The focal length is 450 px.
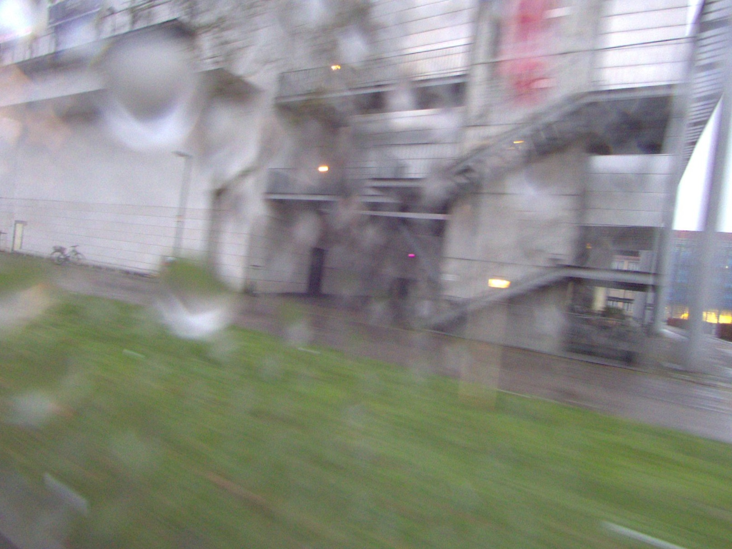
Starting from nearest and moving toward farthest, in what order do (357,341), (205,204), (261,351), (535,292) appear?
(261,351) < (357,341) < (535,292) < (205,204)

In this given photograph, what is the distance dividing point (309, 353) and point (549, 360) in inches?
238

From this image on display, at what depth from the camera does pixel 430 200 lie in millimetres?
15455

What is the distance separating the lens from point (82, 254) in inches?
1005

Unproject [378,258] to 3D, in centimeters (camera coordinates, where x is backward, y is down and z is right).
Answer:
(-2943, -98, 82)

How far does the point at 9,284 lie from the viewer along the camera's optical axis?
35.5 feet

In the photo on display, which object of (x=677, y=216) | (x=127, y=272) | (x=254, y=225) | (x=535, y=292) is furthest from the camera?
(x=677, y=216)

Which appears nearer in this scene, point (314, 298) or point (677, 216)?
point (314, 298)

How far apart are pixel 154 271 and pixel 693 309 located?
68.1 ft

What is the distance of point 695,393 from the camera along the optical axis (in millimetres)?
8589

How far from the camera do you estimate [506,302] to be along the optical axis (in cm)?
1373

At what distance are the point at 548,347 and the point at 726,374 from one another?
432cm

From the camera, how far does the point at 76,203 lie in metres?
26.1

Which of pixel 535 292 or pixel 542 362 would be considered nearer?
pixel 542 362

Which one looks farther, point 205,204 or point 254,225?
point 205,204

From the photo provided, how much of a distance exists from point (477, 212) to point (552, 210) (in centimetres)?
220

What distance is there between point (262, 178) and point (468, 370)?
1423 cm

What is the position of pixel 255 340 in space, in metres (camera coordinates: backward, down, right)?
(-7.91, 1.11, -1.97)

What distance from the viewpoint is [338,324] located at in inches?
502

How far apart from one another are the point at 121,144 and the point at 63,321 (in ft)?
67.8

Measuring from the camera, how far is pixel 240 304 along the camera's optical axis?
48.4 feet

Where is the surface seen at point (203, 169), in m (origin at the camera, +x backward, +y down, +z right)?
(-20.87, -4.66, -7.54)

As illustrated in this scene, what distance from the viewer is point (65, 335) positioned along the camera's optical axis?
6178 millimetres
